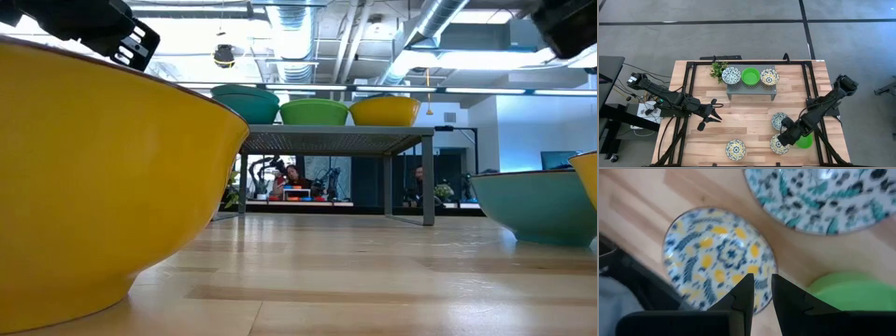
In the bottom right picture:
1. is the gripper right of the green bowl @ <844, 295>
No.
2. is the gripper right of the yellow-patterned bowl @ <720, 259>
Yes.
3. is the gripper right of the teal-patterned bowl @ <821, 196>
No.
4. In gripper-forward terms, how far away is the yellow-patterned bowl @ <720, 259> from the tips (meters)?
Roughly 0.085 m.
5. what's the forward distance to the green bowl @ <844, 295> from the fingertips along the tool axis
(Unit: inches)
Roughly 0.9 in.
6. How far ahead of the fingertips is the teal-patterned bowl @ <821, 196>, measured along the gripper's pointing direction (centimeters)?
Roughly 5.2 cm.
